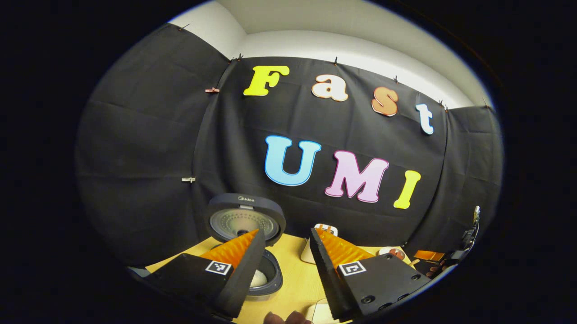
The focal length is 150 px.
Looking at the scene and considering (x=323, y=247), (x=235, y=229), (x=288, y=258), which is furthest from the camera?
(x=288, y=258)

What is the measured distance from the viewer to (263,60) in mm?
825

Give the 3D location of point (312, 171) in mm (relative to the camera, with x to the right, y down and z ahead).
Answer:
(129, 44, 818)

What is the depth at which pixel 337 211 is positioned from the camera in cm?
78.8

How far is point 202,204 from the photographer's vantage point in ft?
2.84

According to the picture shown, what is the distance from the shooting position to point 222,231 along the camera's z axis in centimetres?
36.1

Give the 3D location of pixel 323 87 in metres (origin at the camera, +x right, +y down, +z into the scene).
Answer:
(0.213, -0.564, 0.784)

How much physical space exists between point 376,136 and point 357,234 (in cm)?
70.0

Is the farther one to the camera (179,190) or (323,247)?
(179,190)

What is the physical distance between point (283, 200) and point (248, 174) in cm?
28.7

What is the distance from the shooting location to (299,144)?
2.721ft

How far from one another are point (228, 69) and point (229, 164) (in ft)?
3.03

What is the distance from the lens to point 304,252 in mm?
545

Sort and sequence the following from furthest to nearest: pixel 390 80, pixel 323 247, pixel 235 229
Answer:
pixel 390 80 → pixel 235 229 → pixel 323 247

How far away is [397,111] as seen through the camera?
2.217ft

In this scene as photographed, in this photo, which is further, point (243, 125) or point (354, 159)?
point (243, 125)

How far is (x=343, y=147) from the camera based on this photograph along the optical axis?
78.0 cm

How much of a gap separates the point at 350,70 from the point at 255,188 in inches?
43.59

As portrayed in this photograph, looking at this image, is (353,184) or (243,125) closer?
(353,184)

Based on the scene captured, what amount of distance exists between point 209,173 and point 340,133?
89.5cm

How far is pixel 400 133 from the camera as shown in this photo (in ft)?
2.23

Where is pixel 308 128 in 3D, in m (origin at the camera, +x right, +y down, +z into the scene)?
(0.108, -0.244, 0.818)

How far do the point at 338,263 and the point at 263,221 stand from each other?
1.066 ft
